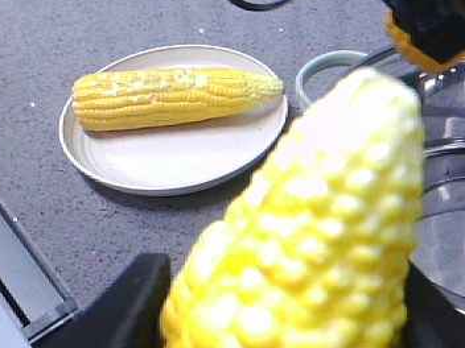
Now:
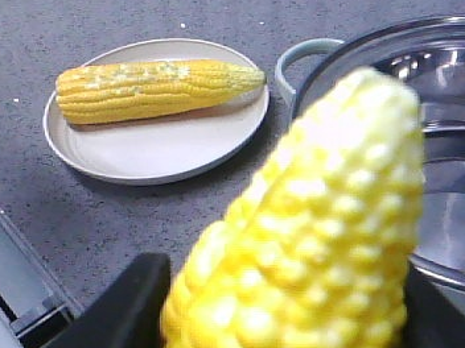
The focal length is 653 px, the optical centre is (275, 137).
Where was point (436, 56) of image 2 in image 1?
[462, 70]
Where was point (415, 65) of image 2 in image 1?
[441, 78]
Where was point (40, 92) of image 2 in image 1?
[56, 97]
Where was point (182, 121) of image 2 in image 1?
[199, 130]
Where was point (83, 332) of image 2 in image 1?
on the gripper
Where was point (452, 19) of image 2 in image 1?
out of view
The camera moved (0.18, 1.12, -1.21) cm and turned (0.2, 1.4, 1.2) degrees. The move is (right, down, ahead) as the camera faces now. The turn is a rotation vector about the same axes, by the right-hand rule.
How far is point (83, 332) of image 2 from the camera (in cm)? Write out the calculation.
Same point in image 1: it moves with the camera, so can't triangulate
Estimated depth: about 8.7 cm
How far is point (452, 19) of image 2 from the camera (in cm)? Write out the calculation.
Same point in image 1: out of view, so can't triangulate
Estimated depth: about 46.2 cm
